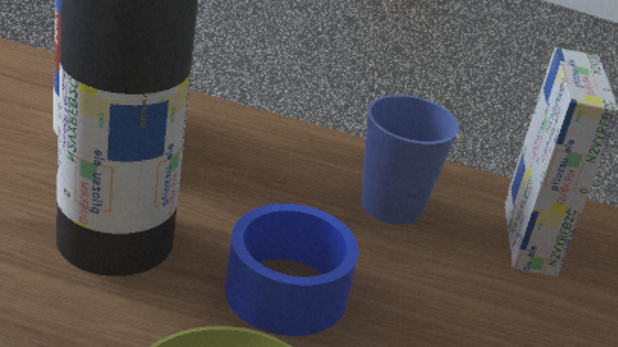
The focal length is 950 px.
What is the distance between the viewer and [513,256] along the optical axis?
79.1 cm

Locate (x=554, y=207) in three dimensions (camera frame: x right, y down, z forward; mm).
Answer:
(196, 27, 750)

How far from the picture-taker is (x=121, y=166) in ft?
2.143

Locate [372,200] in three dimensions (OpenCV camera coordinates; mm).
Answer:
(54, 23, 809)

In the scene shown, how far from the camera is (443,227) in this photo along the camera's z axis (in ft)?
2.694

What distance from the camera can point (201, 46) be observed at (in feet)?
9.188

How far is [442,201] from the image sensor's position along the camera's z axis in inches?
33.61

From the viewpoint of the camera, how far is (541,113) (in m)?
0.783

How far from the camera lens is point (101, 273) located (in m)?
0.705

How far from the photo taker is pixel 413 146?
29.80 inches

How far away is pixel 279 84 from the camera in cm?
268.3
